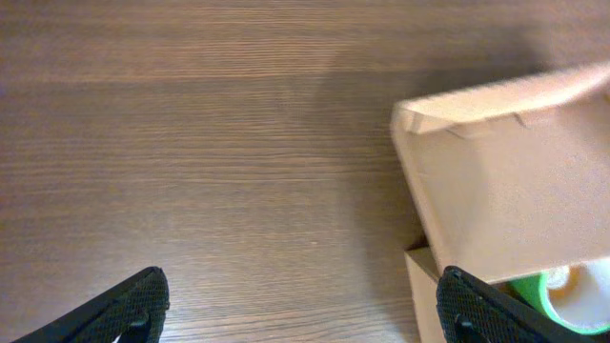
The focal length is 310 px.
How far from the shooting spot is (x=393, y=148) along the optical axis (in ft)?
1.030

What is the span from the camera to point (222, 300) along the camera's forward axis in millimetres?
321

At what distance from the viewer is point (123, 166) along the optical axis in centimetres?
30.6

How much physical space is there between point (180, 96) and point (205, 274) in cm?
18.2

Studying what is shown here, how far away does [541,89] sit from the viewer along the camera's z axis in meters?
0.256

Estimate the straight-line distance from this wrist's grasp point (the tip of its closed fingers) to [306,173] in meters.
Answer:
0.220

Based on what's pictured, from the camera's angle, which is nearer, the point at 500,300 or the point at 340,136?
the point at 500,300

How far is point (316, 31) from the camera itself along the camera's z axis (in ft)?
0.991

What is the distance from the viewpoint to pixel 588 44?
1.024 feet

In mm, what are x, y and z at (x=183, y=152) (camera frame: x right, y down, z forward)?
(-121, -20, 307)

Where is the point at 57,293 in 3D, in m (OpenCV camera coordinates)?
(-0.255, 0.124, 0.315)

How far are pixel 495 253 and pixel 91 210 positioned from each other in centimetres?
36.5

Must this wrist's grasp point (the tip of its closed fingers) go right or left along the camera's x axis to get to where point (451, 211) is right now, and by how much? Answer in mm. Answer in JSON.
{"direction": "right", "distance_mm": 115}

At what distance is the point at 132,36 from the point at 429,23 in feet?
0.956

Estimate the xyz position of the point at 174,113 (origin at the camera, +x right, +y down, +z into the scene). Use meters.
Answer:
(-0.129, -0.058, 0.304)

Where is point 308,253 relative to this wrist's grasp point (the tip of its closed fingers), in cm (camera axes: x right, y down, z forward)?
(0.4, 5.0, 22.4)

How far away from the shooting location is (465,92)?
0.243 meters

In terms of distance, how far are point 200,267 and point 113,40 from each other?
9.41 inches

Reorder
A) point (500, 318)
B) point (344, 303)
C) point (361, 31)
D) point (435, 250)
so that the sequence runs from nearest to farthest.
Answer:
point (500, 318), point (435, 250), point (361, 31), point (344, 303)

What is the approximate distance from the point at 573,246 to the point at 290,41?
29.1 centimetres

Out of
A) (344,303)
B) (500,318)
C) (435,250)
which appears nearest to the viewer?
(500,318)

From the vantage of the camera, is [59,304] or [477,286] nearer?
[477,286]

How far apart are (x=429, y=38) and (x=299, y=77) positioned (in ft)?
0.443

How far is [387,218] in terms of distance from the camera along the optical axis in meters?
0.319

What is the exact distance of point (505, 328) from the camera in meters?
0.065

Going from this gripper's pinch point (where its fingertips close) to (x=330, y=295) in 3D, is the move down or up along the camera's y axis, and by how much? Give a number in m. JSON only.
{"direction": "down", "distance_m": 0.095}

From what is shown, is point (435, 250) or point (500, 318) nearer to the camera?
point (500, 318)
